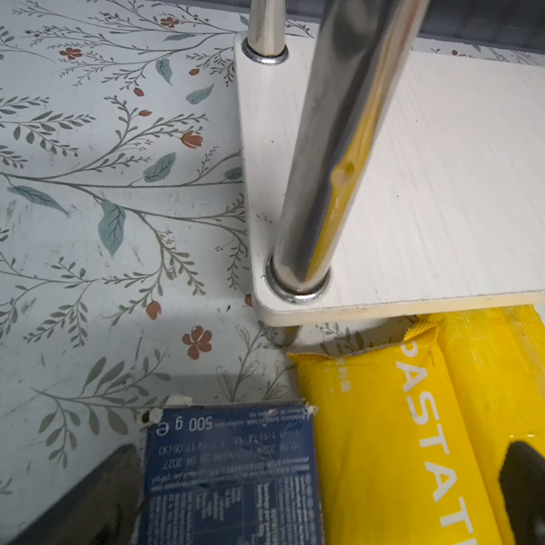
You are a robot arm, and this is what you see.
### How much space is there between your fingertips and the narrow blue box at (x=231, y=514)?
7.4 cm

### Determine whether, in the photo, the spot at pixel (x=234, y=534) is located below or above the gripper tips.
Below

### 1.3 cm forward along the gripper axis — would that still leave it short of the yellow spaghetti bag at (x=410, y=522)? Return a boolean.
True

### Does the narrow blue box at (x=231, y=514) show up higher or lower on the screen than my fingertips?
Lower

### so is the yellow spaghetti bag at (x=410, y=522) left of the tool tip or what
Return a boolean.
False

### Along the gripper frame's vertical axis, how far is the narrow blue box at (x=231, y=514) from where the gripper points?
Down by 6.1 cm

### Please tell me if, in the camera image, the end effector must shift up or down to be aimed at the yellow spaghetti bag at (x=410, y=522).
Down

